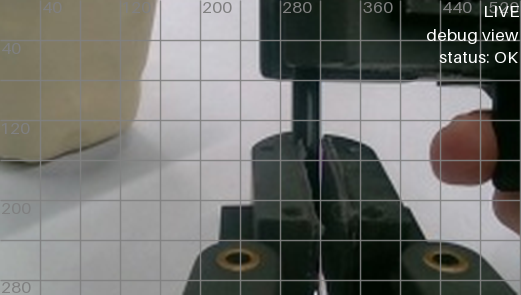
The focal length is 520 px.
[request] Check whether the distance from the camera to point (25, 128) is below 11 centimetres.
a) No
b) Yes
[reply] a
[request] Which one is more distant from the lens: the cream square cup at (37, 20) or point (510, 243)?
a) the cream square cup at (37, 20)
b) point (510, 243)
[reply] b
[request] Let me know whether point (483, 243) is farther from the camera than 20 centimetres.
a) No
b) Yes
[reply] b
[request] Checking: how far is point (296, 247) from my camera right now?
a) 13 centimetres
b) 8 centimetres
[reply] b
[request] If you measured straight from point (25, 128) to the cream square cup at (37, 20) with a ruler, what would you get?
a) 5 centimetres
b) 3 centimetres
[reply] a
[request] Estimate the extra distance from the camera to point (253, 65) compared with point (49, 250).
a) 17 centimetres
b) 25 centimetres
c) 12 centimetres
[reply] a
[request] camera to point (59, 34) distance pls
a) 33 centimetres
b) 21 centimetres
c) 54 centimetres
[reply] b
